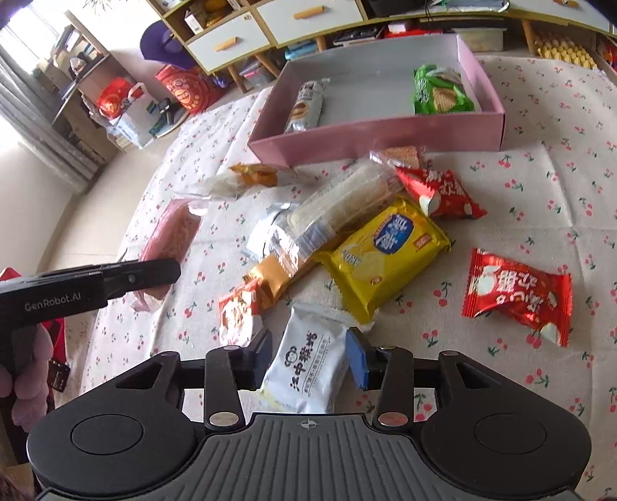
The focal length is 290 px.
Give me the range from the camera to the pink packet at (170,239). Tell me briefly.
From the viewpoint of this photo, the pink packet at (170,239) is 17.3 centimeters away.
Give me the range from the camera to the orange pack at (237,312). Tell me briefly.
From the viewpoint of this photo, the orange pack at (237,312) is 22.7 centimeters away.
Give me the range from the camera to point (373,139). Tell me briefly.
From the viewpoint of this photo, point (373,139) is 24.2 centimeters away.
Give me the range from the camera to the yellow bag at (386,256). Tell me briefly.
From the viewpoint of this photo, the yellow bag at (386,256) is 19.4 centimeters away.
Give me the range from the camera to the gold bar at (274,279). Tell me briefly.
From the viewpoint of this photo, the gold bar at (274,279) is 23.1 centimeters away.
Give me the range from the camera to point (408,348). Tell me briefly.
From the viewpoint of this photo, point (408,348) is 18.0 centimeters away.
